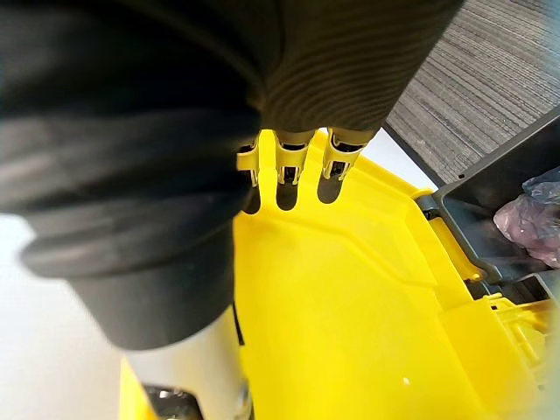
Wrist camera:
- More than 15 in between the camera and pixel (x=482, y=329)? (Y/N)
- N
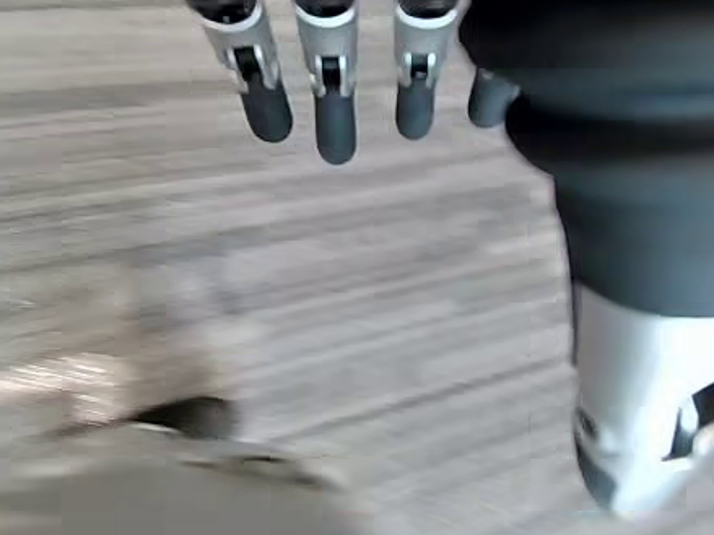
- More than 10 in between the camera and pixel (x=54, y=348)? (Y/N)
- Y
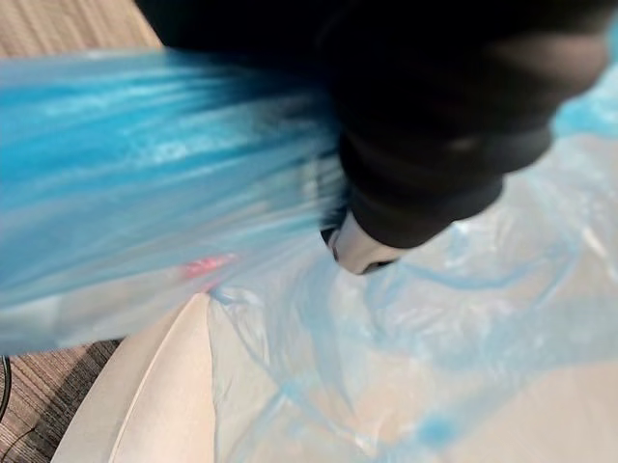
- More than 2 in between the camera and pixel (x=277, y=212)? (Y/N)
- Y
